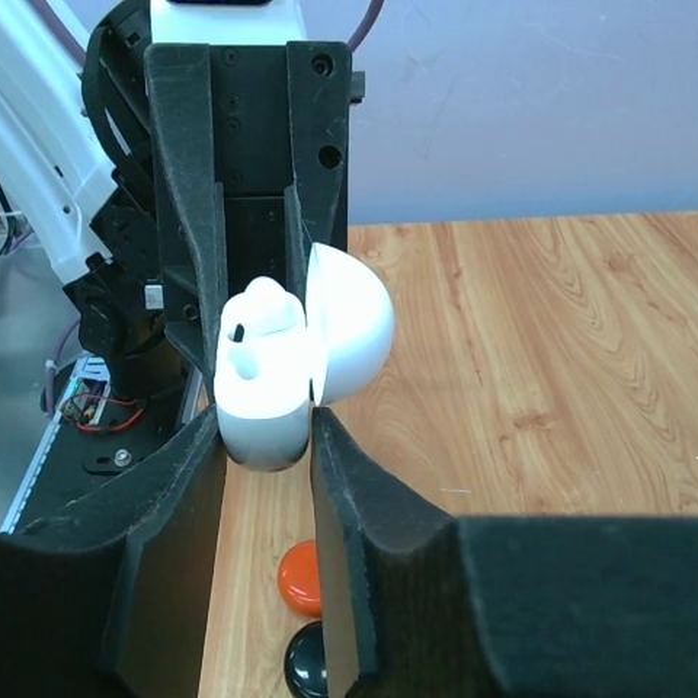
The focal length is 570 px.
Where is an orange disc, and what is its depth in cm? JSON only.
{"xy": [298, 573], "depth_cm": 36.0}
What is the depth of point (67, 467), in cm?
45.9
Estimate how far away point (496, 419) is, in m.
0.466
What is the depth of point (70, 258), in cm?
39.7
